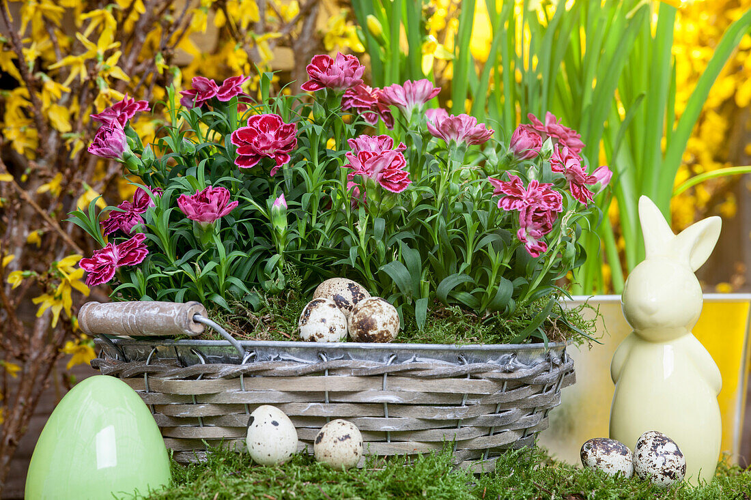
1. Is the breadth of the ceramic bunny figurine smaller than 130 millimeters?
Yes
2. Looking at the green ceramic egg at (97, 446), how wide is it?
72 millimeters
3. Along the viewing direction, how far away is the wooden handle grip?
427 millimeters
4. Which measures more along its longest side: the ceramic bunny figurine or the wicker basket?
The wicker basket
